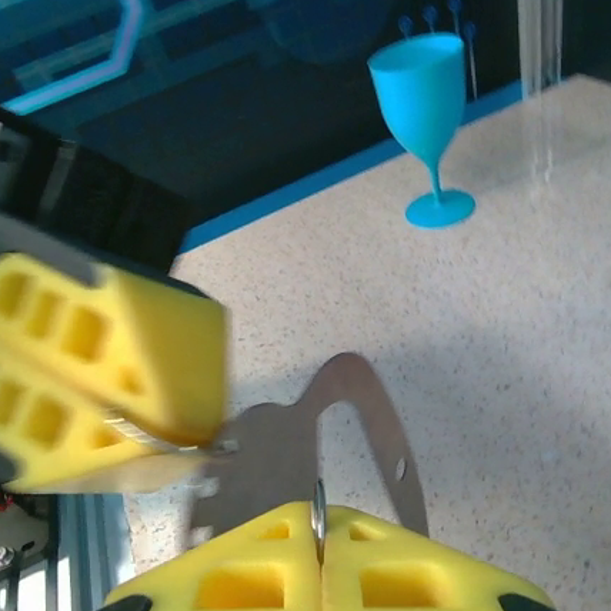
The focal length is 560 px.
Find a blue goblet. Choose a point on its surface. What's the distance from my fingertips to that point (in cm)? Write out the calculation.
Where the fingertips would meet: at (323, 534), depth ≈ 9.3 cm
Blue goblet: at (418, 72), depth ≈ 47.3 cm
Ahead = object depth - fingertip depth = 47.3 - 9.3 = 38.0 cm
Right of the fingertips ≈ 8.7 cm
Down from the fingertips ≈ -25.1 cm
Total distance = √(ahead² + right² + down²) = √(38.0² + 8.7² + (-25.1)²) = 46.4 cm
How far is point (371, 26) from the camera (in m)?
0.698
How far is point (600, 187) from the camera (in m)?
0.560
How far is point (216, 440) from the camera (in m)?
0.110
